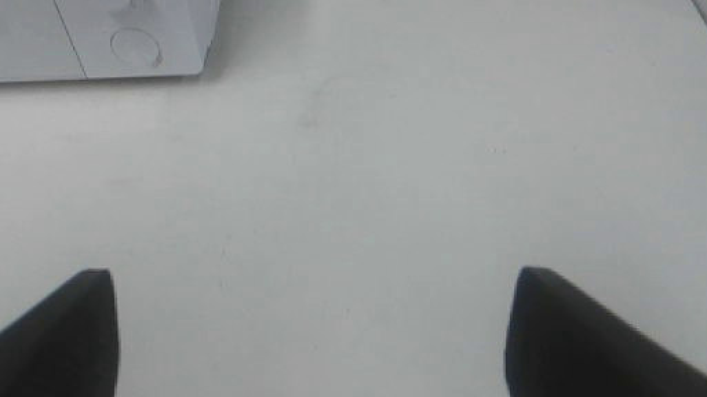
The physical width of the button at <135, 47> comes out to 0.035 m.
